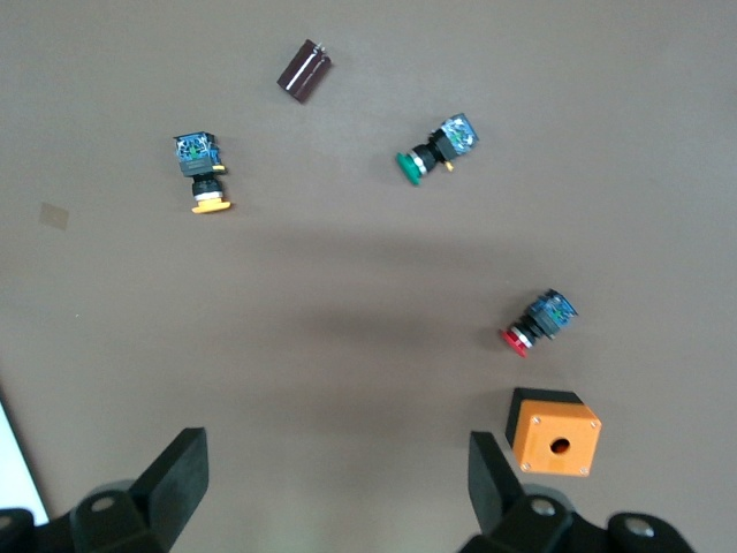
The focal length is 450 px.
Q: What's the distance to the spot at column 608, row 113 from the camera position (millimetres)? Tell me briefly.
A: I'd say 457 mm.
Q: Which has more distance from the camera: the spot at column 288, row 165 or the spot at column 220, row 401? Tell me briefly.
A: The spot at column 220, row 401 lies farther out.
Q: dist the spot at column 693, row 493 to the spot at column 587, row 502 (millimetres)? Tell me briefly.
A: 135 mm
